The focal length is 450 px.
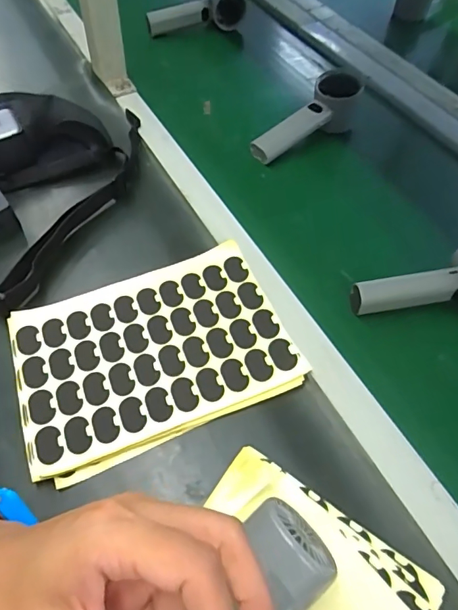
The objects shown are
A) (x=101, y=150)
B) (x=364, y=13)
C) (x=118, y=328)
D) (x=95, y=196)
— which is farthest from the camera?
(x=364, y=13)

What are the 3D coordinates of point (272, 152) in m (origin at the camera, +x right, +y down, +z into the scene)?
(0.050, -0.180, 0.527)

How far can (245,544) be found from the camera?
0.183 meters

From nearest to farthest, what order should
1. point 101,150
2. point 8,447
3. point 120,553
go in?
1. point 120,553
2. point 8,447
3. point 101,150

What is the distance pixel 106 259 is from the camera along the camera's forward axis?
1.499 ft

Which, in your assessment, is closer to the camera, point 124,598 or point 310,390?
point 124,598

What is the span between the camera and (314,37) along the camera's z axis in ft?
2.348

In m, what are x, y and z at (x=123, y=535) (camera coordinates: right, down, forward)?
(-0.038, 0.083, 0.166)

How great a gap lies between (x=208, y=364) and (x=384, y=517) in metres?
0.169

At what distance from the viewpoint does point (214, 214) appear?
0.473 m

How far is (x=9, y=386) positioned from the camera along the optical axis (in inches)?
14.92

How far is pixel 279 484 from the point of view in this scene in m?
0.329

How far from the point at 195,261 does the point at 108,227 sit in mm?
122

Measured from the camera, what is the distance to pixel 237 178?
0.538 m

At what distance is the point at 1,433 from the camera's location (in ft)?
1.187

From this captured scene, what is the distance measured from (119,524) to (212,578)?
3.8cm

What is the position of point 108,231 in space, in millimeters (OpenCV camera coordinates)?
(-132, -81, 488)

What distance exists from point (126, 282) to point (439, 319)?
293mm

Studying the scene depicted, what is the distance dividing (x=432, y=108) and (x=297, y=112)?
19.6cm

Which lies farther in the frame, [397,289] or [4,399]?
[397,289]

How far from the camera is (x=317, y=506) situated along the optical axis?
32.6cm

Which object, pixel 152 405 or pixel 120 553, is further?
pixel 152 405

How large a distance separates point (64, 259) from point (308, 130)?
0.327 m
